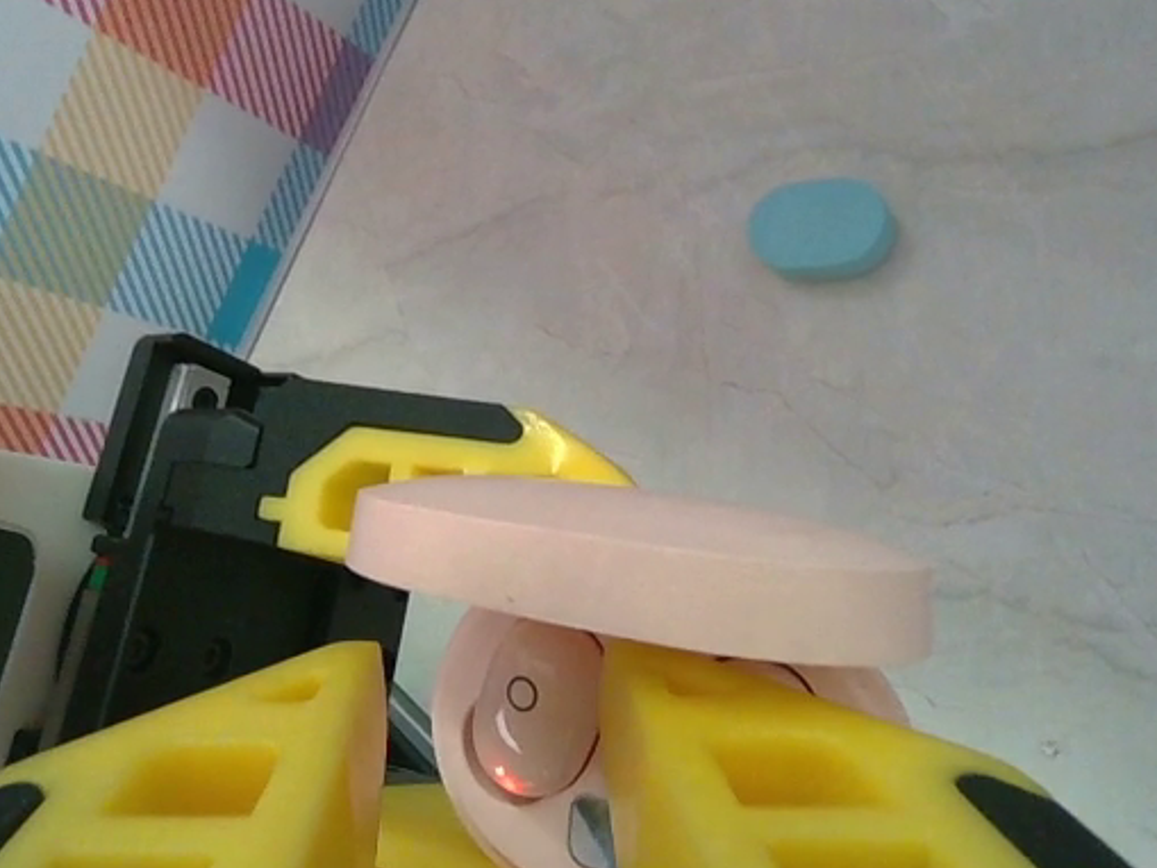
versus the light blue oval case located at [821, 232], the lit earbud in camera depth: closer
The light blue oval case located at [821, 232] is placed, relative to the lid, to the right in this shot.
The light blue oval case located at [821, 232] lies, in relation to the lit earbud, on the right side of it in the image.
